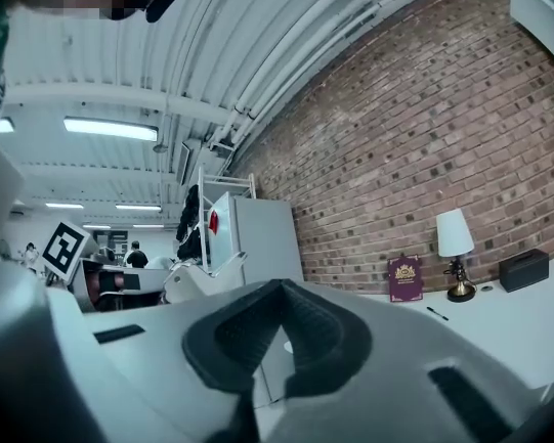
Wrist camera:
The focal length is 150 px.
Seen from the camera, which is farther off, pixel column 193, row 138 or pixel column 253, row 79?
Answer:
pixel column 193, row 138
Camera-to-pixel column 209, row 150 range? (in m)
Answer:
2.001
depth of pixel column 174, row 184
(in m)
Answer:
3.186
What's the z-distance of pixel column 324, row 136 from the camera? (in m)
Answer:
1.036
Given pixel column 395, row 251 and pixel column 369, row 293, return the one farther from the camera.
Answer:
pixel column 369, row 293
